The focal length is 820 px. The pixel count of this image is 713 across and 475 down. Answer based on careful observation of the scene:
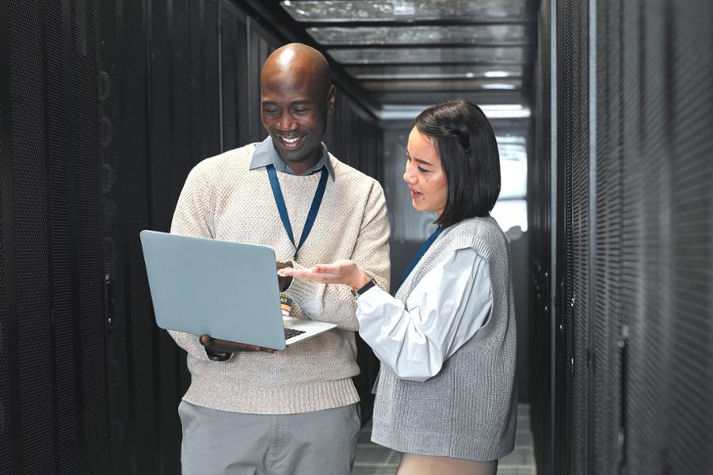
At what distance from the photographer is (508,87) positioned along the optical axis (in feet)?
24.8

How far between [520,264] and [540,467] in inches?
151

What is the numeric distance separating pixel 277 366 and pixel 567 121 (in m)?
1.01

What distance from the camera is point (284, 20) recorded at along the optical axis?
5.07 metres

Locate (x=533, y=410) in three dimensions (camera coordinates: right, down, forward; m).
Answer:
(1.24, 1.21, 5.71)

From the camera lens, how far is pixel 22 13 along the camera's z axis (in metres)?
2.19

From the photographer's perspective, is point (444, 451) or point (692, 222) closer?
point (692, 222)

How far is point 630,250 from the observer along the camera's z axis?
47.2 inches

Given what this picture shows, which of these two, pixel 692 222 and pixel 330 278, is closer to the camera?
pixel 692 222

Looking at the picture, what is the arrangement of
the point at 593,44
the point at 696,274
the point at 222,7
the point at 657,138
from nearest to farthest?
the point at 696,274
the point at 657,138
the point at 593,44
the point at 222,7

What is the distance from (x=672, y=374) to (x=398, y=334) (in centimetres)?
91

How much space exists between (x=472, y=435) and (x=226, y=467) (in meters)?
0.68

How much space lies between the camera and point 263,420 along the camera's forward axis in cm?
211

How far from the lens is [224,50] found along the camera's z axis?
160 inches

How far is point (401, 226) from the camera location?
8.05 meters

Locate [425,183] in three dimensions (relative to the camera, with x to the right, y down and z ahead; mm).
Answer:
(158, -125, 1888)

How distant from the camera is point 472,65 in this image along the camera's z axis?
665 centimetres

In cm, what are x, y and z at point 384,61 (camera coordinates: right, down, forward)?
(22, -139, 647)

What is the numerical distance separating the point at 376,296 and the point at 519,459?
14.1 ft

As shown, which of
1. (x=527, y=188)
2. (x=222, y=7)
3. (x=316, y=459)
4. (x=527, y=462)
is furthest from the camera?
(x=527, y=188)

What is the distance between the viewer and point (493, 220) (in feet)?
6.25

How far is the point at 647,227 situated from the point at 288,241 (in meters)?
1.27

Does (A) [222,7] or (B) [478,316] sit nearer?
(B) [478,316]
